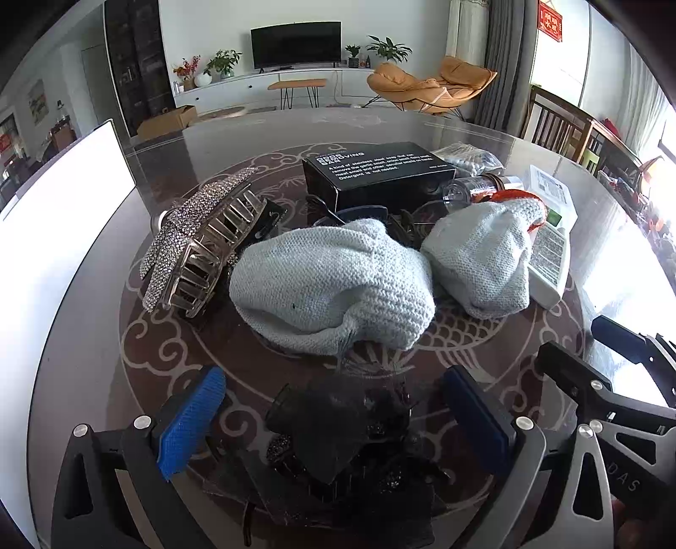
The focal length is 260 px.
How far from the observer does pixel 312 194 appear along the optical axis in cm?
20.7

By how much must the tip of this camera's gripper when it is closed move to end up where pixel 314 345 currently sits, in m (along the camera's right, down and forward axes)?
(-0.008, -0.009, -0.012)

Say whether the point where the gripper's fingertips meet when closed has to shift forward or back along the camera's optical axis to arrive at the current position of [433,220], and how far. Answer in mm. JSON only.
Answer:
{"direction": "forward", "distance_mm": 49}

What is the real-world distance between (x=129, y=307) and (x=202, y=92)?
9.863ft

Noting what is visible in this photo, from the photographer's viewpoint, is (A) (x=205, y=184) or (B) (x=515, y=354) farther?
(A) (x=205, y=184)

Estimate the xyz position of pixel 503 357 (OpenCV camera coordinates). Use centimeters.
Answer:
(10.3, 4.0, 13.1)

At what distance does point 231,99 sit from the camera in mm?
2028

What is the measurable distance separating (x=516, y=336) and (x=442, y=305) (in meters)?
0.06

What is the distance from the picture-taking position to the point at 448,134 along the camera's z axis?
380mm

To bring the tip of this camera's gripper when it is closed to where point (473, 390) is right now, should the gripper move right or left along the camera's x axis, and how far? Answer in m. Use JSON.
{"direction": "right", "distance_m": 0.056}

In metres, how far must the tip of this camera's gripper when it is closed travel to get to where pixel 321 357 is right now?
0.007

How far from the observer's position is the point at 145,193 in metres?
0.27

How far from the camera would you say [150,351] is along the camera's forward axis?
12.9cm

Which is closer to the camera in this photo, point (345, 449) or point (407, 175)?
point (345, 449)

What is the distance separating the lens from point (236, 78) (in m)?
1.84

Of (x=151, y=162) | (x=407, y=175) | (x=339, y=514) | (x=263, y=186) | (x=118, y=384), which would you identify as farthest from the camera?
(x=151, y=162)

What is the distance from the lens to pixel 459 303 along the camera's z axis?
0.15 m

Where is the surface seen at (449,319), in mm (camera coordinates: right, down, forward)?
(69, 18, 146)

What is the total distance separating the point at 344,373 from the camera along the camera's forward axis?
0.13 m

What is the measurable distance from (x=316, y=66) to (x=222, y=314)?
2.74 meters

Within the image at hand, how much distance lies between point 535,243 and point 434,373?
149 mm

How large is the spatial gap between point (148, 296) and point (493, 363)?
0.653 ft

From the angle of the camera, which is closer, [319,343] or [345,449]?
[345,449]

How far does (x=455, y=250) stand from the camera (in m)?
0.13

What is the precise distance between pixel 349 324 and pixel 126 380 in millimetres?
137

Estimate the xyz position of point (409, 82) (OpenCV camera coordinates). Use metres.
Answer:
(0.522, -1.434, 1.325)

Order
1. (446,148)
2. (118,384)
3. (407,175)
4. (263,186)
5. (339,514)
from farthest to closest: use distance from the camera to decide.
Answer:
1. (446,148)
2. (263,186)
3. (407,175)
4. (118,384)
5. (339,514)
